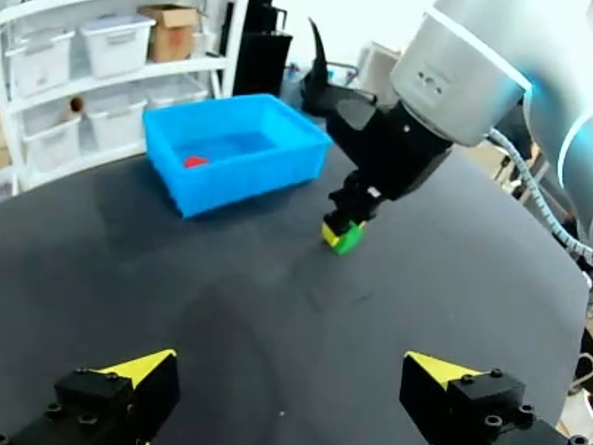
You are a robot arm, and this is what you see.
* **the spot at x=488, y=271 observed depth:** 16.8 inches
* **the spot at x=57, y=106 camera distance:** 42.0 inches
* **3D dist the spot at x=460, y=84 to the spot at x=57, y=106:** 62.9 inches
